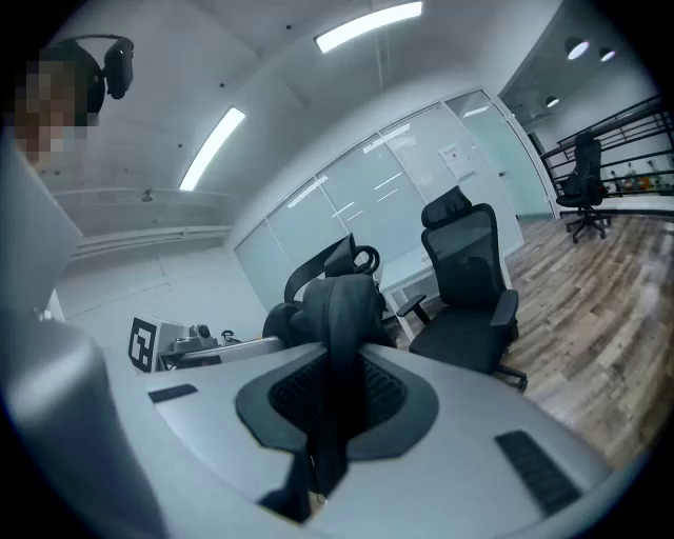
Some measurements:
[request] Determine the distance from the spot at <323, 199> to the spot at <445, 178>. Answer in m.
[reply] 1.64
[request] Determine the distance from the spot at <226, 202> to the spot at <216, 199>. Answer in m.
[reply] 0.23
[request] Determine the distance from the spot at <415, 285> to the spot at <345, 334>. Answer in m.
[reply] 2.14
[request] Tell me the distance from the camera to the spot at <415, 285>. Answer in m.
[reply] 1.98
[request] From this vantage point, how far off is the spot at <216, 199> (m)?
[reply] 2.43
[request] whats closer to the camera the spot at <393, 226> or the spot at <226, 202>
[reply] spot at <393, 226>
[request] Which is farther from the spot the photo was taken from, the spot at <345, 334> or the spot at <445, 178>?
[reply] spot at <445, 178>
[request] What's the depth to the spot at <323, 199> (m)?
[reply] 2.14
